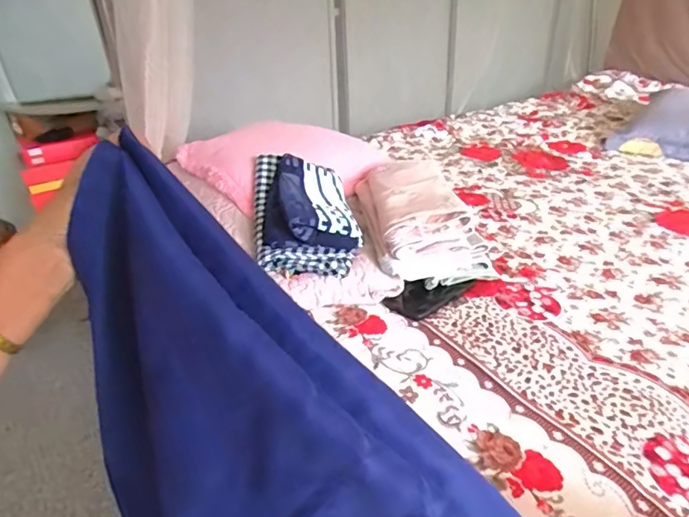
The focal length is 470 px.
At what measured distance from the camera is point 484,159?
4.275ft

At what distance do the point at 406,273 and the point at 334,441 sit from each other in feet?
1.482

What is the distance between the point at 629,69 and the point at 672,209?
3.760ft

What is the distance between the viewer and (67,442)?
3.722 feet

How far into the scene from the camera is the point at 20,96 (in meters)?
1.322

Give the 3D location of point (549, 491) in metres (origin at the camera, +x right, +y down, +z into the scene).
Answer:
(0.203, 0.231, 0.462)

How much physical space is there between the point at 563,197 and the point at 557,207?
0.061 m

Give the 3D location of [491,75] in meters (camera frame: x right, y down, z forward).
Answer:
(0.544, -0.678, 1.728)

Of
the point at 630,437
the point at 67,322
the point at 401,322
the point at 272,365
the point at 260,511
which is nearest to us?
the point at 272,365

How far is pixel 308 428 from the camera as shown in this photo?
29.1cm

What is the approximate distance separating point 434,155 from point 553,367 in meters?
0.848

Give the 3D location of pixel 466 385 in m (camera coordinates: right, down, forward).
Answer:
(0.154, 0.160, 0.588)

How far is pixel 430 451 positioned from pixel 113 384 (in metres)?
0.271

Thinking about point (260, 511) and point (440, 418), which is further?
point (440, 418)

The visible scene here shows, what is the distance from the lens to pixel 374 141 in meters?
1.423

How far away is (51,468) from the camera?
1.060 m

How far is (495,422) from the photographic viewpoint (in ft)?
1.762

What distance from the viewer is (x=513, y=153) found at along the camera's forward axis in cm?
133.0

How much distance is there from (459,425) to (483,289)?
290mm

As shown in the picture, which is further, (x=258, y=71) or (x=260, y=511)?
(x=258, y=71)

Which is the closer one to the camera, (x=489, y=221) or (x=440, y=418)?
(x=440, y=418)

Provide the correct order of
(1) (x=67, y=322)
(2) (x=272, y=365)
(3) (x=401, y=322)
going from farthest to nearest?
(1) (x=67, y=322) > (3) (x=401, y=322) > (2) (x=272, y=365)

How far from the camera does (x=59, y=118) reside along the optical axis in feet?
3.865
